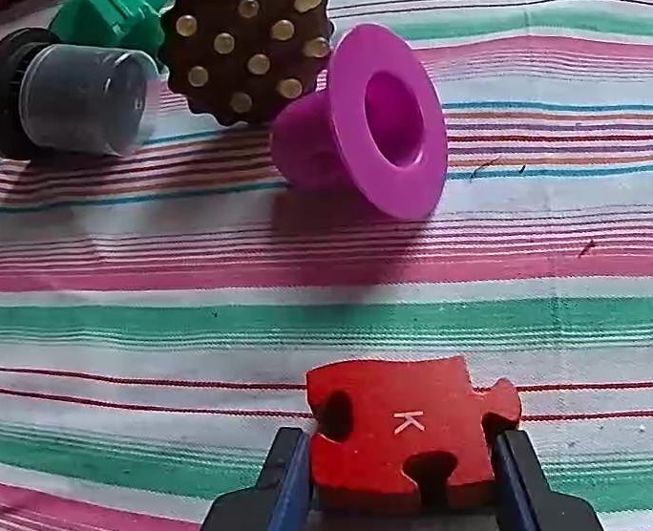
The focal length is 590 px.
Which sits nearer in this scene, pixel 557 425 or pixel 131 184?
pixel 557 425

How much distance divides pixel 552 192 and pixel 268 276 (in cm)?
8.9

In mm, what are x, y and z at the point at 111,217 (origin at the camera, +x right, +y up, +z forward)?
(-80, 18, 207)

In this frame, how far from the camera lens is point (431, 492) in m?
0.117

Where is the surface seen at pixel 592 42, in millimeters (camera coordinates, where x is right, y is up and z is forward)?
(101, 89, 200)

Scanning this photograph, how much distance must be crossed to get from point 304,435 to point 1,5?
423 mm

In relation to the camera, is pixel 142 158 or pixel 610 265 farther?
pixel 142 158

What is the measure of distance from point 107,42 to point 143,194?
0.287 feet

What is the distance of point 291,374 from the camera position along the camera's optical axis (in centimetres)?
15.2

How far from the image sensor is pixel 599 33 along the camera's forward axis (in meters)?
0.203

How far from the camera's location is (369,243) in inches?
6.74

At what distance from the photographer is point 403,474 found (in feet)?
0.354

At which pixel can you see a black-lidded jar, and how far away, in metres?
(60,99), 0.201 metres

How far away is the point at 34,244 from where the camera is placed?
211 millimetres

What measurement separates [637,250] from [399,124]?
78 millimetres

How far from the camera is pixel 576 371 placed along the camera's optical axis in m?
0.132

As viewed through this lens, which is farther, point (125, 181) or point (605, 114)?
point (125, 181)

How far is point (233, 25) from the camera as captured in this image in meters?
0.188
